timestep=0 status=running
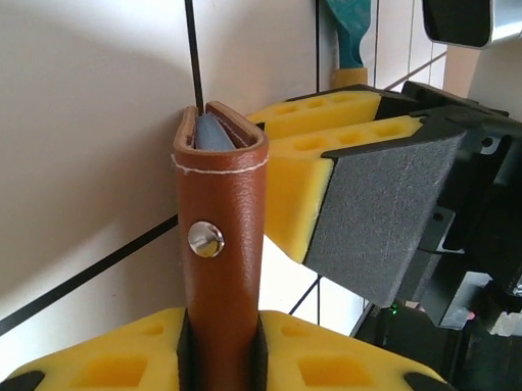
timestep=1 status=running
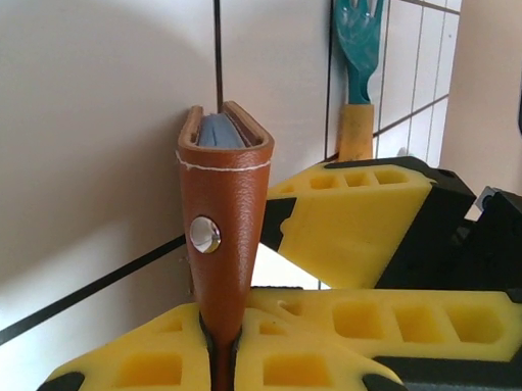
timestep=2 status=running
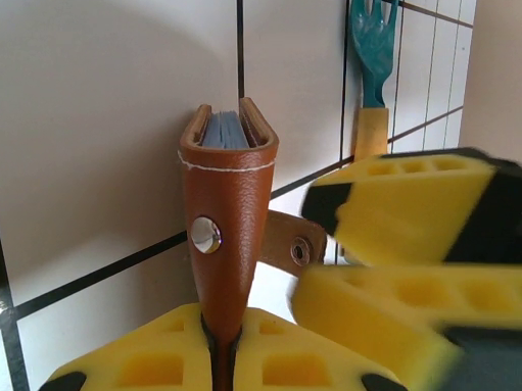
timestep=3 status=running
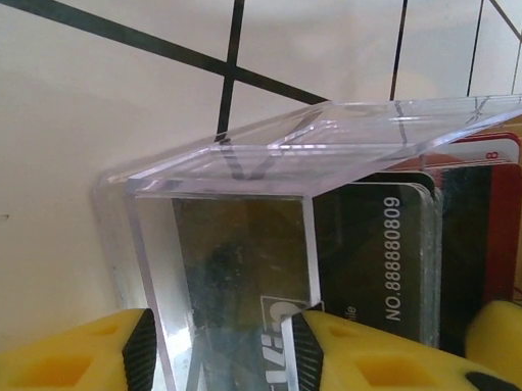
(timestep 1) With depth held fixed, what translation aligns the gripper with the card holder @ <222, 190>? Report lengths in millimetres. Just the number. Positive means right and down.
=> -1, -41
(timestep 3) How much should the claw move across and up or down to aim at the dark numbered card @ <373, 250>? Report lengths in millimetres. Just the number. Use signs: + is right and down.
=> 29, -24
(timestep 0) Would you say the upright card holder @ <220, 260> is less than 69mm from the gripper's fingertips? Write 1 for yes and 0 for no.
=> 1
